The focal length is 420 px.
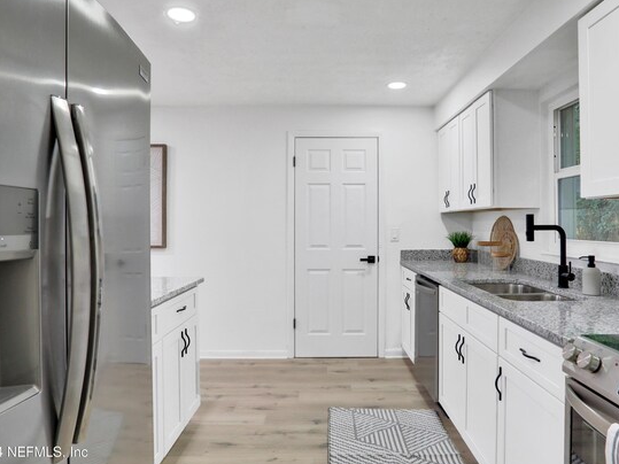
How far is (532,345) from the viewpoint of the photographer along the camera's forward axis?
1.49m

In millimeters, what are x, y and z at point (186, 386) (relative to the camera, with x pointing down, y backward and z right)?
(896, -2460, -710)

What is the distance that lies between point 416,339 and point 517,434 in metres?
1.63

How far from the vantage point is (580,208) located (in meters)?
2.49

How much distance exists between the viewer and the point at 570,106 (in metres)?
2.58

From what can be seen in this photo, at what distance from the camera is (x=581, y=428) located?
119 centimetres

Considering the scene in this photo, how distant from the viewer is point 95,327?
0.89 meters

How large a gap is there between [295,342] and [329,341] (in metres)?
0.32

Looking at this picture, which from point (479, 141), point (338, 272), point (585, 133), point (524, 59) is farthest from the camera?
point (338, 272)

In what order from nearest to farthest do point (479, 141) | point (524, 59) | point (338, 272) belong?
point (524, 59) → point (479, 141) → point (338, 272)

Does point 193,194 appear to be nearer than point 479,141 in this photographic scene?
No

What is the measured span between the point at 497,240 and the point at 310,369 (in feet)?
6.39

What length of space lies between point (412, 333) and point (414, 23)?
2.31 metres

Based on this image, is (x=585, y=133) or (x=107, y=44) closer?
(x=107, y=44)

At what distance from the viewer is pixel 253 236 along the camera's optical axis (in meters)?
4.10

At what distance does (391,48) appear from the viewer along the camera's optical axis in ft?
8.95

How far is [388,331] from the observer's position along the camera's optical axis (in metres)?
4.02

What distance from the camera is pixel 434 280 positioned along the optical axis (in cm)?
280

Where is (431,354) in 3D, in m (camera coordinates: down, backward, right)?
(0.84, -2.85, 0.84)

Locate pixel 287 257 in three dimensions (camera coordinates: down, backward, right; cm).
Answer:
(25, -405, -21)

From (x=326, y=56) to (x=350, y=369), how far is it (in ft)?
8.48

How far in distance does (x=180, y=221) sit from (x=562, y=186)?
3.27 m

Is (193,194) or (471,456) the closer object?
(471,456)
